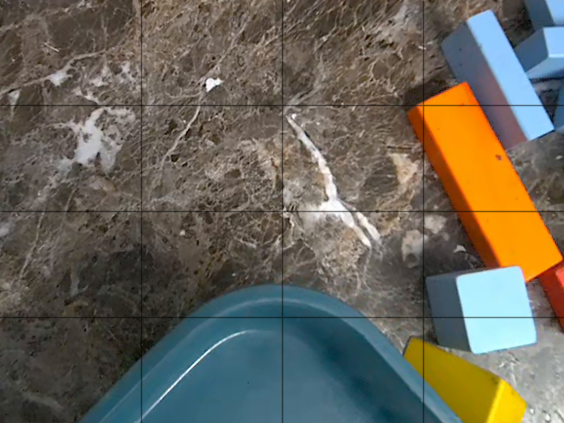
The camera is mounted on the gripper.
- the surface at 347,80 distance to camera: 27.1cm
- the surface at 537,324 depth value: 27.0cm
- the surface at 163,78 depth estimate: 25.5cm
